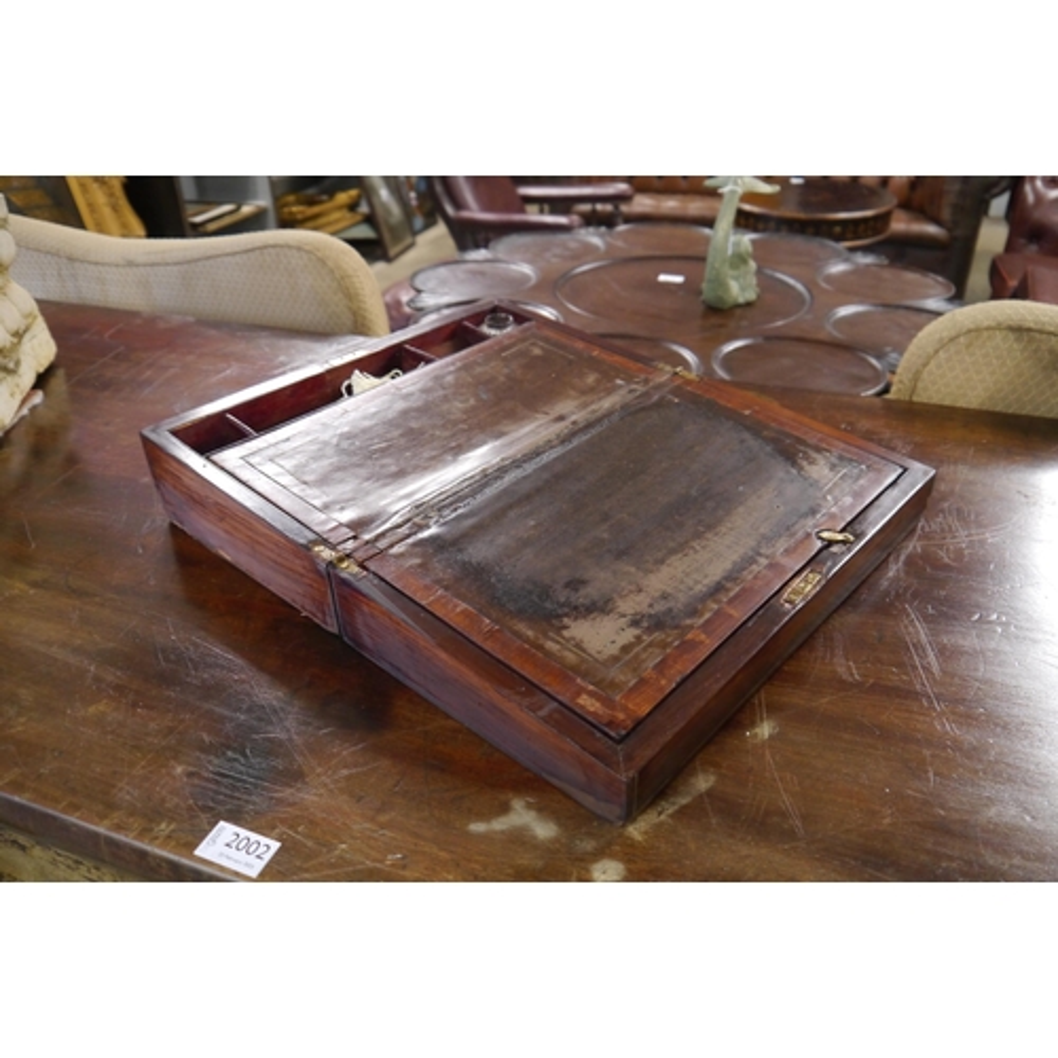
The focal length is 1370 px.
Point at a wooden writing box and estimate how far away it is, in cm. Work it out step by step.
Pixel: (544, 534)
Endpoints: (151, 464), (849, 591)
Span in pixels = sqrt((849 - 151)**2 + (591 - 464)**2) = 709 px
Actual span ~ 51.7 cm
Depth = focal length * actual span / span in pixels = 1370 * 51.7 / 709 = 99.9 cm
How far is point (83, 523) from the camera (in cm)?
109.5
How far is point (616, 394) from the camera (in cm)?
111.1
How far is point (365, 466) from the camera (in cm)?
103.7
